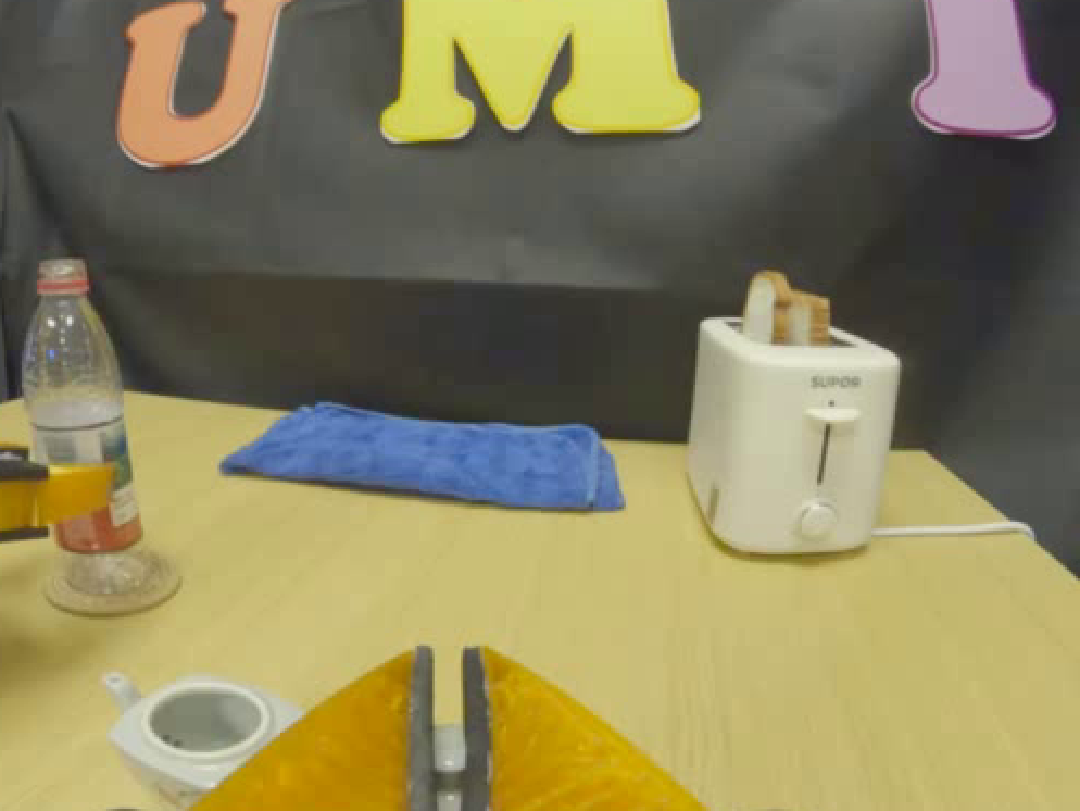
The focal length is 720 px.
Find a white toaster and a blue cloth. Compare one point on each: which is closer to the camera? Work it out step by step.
White toaster: pixel (796, 401), depth: about 43.2 cm
Blue cloth: pixel (516, 466), depth: about 65.7 cm
Comparison: 43.2 < 65.7
Closer: white toaster
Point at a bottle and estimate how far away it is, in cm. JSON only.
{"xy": [111, 579], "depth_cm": 40.1}
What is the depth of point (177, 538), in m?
0.507
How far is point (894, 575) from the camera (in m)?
0.422
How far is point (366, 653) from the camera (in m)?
0.368
